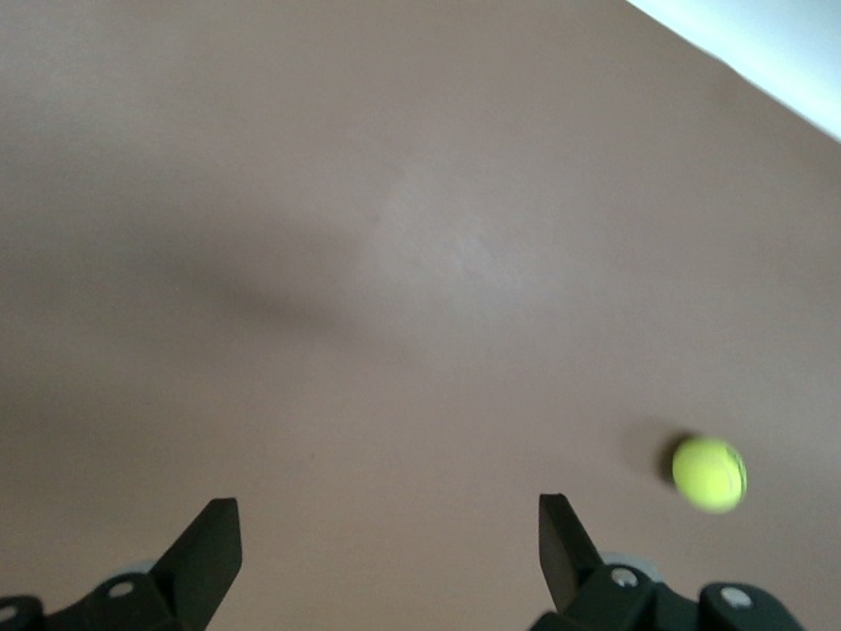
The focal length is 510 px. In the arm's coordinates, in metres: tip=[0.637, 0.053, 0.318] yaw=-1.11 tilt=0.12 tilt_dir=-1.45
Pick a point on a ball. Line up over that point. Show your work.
Ball: at (707, 469)
Where the gripper would land: (369, 328)
Gap right in the picture ≈ 0.324 m
Gap up in the picture ≈ -0.143 m
Picture right, in the arm's axes = (cos(yaw), sin(yaw)) = (cos(-1.11), sin(-1.11)) = (0.445, -0.896)
Picture up, in the arm's axes = (-sin(yaw), cos(yaw)) = (0.896, 0.445)
Move = gap right × picture right + gap up × picture up = 0.324 × (0.445, -0.896) + (-0.143) × (0.896, 0.445) = (0.016, -0.354) m
New position = tip + move = (0.637, 0.053) + (0.016, -0.354) = (0.653, -0.301) m
Distance to move = √(0.016² + (-0.354)²) = 0.354 m
Lined up to begin with (within 0.02 m)? 0.354 ≥ 0.02, so no
